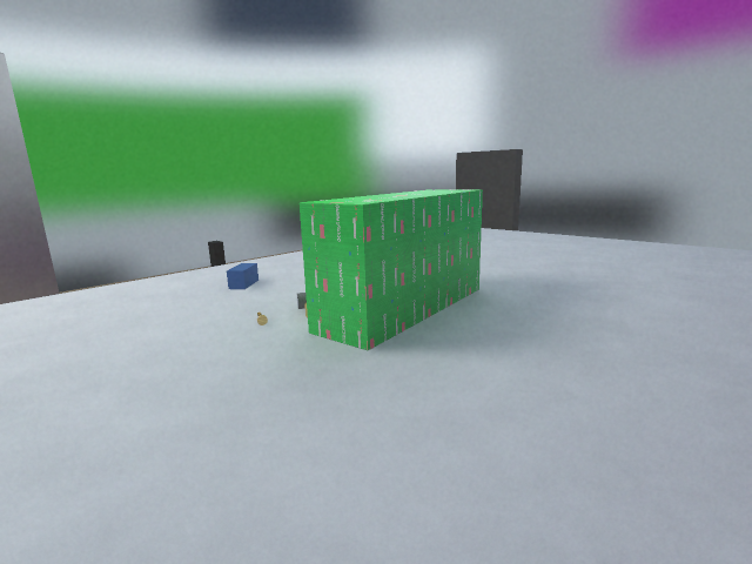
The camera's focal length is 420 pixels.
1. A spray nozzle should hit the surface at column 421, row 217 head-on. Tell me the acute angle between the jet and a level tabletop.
0 deg.
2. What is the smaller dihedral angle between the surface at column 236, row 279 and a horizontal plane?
90 deg.
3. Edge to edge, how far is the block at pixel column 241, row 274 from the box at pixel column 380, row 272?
219 millimeters.
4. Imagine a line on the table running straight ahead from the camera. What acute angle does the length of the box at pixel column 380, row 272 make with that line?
38 deg.
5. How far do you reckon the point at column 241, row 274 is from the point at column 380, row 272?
314 millimeters.
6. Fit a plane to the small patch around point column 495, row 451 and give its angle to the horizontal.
0 deg.
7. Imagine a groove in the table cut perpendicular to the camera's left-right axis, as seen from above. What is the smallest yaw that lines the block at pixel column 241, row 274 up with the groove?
6 deg.
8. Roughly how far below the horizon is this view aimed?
15 deg.
